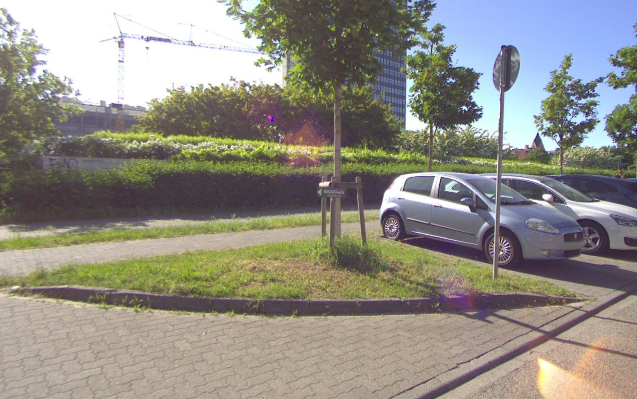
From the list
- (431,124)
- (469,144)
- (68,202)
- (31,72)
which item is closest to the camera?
(68,202)

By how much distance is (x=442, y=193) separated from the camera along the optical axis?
26.9ft

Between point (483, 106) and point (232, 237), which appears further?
point (483, 106)

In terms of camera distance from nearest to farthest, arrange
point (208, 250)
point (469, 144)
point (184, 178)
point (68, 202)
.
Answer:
point (208, 250), point (68, 202), point (184, 178), point (469, 144)

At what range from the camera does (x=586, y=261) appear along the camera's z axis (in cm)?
740

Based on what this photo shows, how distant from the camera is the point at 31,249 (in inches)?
271

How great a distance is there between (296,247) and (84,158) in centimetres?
1132

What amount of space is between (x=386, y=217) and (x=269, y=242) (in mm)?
2797

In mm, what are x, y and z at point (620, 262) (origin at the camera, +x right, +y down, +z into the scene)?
(5406, 1080, 7407)

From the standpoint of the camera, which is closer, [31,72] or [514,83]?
[514,83]

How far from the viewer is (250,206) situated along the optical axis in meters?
13.7

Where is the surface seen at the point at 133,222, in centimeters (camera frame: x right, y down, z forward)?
(-427, 50, 1024)

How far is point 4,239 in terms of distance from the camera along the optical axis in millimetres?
7535

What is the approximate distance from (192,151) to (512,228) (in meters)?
13.2

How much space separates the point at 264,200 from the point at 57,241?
24.0 feet

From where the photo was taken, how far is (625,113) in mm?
25439

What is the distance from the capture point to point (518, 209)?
22.6 ft

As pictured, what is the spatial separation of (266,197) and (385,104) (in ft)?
86.5

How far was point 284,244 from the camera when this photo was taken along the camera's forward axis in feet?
24.6

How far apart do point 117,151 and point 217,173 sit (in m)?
5.41

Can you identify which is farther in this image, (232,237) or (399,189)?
(399,189)

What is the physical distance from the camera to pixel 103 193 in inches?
450

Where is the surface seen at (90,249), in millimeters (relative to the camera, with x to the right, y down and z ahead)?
(-3594, 750, 7049)
